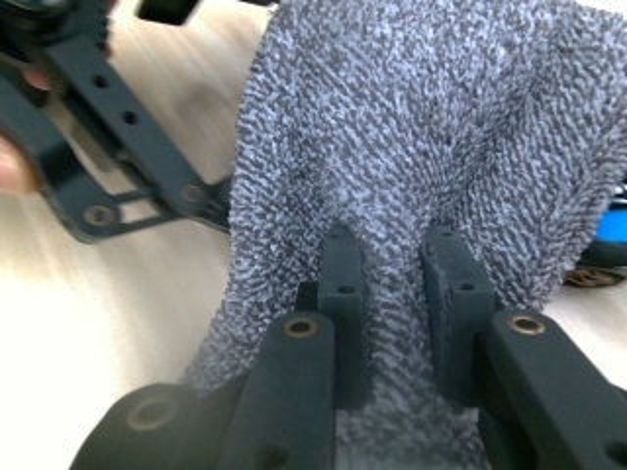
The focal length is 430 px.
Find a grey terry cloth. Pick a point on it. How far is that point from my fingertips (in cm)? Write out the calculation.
Where the fingertips would meet: pixel (385, 259), depth ≈ 11.2 cm
Grey terry cloth: pixel (445, 112), depth ≈ 10.3 cm
Ahead = object depth − fingertip depth = 10.3 − 11.2 = -0.9 cm
Right of the fingertips ≈ 1.4 cm
Down from the fingertips ≈ -3.6 cm
Straight-line distance = √(ahead² + right² + down²) = √((-0.9)² + 1.4² + (-3.6)²) = 4.0 cm
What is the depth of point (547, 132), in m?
0.093
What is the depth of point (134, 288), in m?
0.151
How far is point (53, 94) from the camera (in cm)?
10.8
